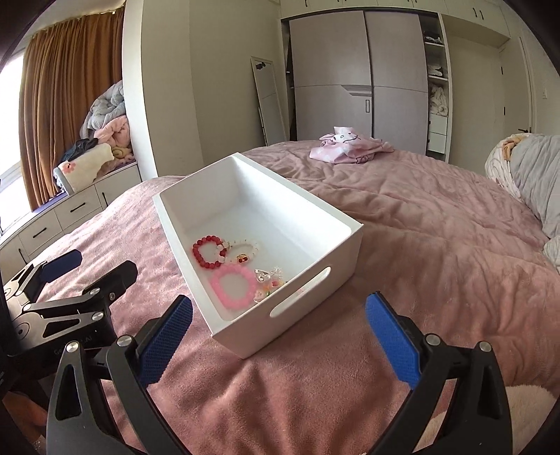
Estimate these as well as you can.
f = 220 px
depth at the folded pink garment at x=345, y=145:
78.9 cm
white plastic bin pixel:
x=182, y=224
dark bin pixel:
Not in view
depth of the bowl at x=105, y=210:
No bowl visible
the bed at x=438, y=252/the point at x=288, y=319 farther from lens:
The bed at x=438, y=252
